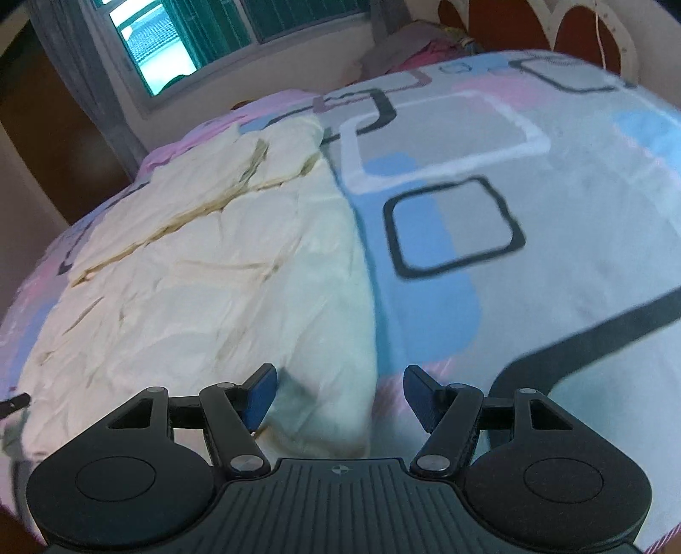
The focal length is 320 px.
Question: Estimate the camera's range to the spot at pixel (x=405, y=229).
Options: 259 mm | 479 mm
Answer: 259 mm

Question: Is it more than 200 mm from the camera to the spot at pixel (x=372, y=104)?
Options: No | Yes
Answer: Yes

Question: please estimate depth for the spot at pixel (x=303, y=32)
Options: 1409 mm | 847 mm
Answer: 1409 mm

Question: From where this photo was taken, how far away is the spot at pixel (x=118, y=127)?
Options: 1454 mm | 2862 mm
Answer: 1454 mm

Question: The spot at pixel (x=154, y=186): less than 260 mm from camera?
Options: Yes | No
Answer: No

Question: Which is farther from the spot the photo was taken from, the spot at pixel (x=459, y=412) or the spot at pixel (x=203, y=118)?
Options: the spot at pixel (x=203, y=118) | the spot at pixel (x=459, y=412)
Answer: the spot at pixel (x=203, y=118)

Question: dist the spot at pixel (x=372, y=104) to the spot at pixel (x=405, y=229)?
Options: 143 mm | 229 mm | 368 mm | 591 mm
Answer: 368 mm

Question: Calculate the distance from the spot at pixel (x=118, y=127) to the spot at pixel (x=154, y=186).
Options: 875 mm | 451 mm | 1698 mm
Answer: 1698 mm

